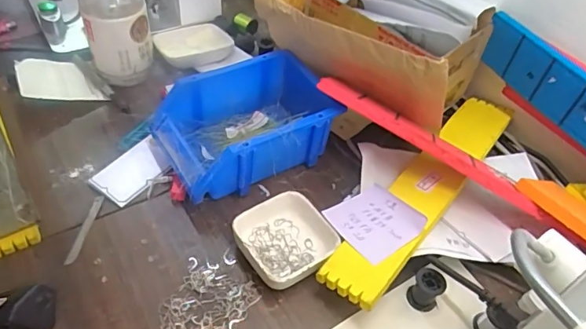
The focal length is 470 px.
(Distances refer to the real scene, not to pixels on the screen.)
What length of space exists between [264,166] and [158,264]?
142 millimetres

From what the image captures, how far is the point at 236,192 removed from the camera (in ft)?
1.611

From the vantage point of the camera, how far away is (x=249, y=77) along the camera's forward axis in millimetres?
538

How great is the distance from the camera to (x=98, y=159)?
522 millimetres

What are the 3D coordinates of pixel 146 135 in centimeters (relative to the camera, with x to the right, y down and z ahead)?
(-17.1, -3.4, 54.5)

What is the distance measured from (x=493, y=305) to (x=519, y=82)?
0.263 metres

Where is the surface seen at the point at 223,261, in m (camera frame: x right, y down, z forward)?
(-0.067, 0.093, 0.453)

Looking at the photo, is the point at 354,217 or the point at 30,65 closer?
the point at 354,217

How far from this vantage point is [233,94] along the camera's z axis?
1.795 feet

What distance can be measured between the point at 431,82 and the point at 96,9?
38.6 centimetres

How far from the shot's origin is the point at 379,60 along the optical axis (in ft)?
1.484

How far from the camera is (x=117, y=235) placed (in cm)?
45.9

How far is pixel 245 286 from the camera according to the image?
0.434 metres

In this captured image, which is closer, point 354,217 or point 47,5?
point 354,217

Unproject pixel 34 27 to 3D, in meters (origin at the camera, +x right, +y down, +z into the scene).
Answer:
(-0.393, -0.209, 0.707)

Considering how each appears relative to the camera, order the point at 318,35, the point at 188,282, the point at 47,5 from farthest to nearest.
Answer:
1. the point at 47,5
2. the point at 318,35
3. the point at 188,282

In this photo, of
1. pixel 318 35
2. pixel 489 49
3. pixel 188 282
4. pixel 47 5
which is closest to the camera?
pixel 188 282

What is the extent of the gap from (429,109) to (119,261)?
338 millimetres

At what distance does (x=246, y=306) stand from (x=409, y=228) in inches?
6.57

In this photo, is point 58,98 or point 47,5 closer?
point 58,98

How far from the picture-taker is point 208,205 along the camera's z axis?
0.489 meters

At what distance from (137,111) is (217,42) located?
146mm

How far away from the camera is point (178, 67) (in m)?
0.627
